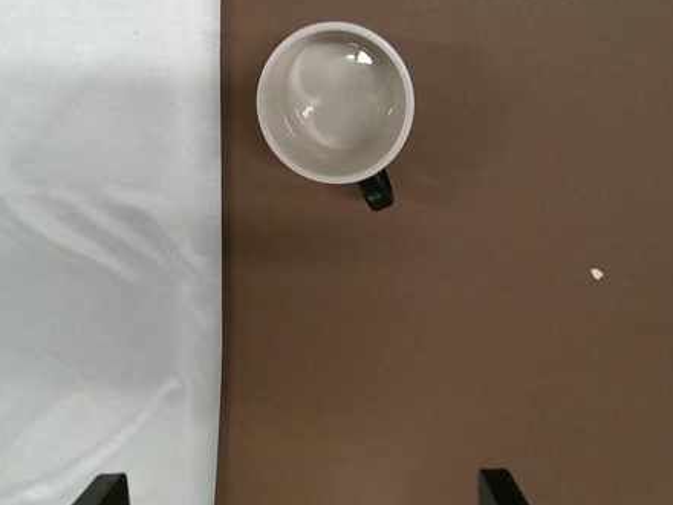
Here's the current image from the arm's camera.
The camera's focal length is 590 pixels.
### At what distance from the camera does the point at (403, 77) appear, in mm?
It's 358 millimetres away.

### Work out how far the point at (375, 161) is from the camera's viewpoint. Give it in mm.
Roughly 375 millimetres.

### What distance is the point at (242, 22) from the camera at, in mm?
Depth: 423 millimetres.

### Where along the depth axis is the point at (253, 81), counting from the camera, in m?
I'd estimate 0.437 metres.

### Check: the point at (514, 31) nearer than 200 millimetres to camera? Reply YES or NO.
NO

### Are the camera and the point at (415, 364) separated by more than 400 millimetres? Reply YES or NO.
YES

